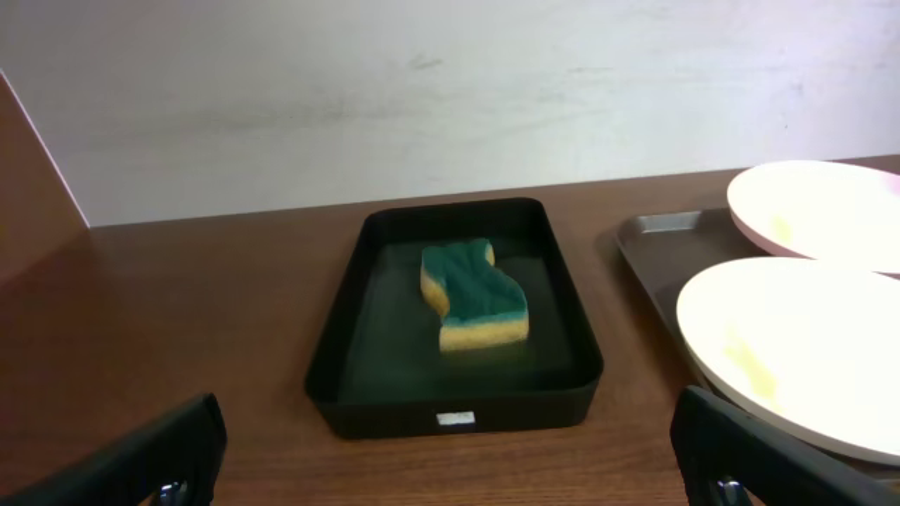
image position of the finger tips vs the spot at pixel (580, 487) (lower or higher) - Higher.
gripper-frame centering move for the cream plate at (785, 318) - Right: 26 centimetres, then down: 13 centimetres.
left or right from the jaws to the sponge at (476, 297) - Right.
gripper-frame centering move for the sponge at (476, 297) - Right: 2 centimetres, then down: 12 centimetres.
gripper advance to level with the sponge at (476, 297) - 24 centimetres.
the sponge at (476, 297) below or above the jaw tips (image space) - Above.
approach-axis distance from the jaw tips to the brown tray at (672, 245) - 34 centimetres.
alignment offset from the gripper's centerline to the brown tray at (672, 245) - Right: 22 centimetres, then down: 12 centimetres.
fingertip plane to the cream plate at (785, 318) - 22 centimetres.
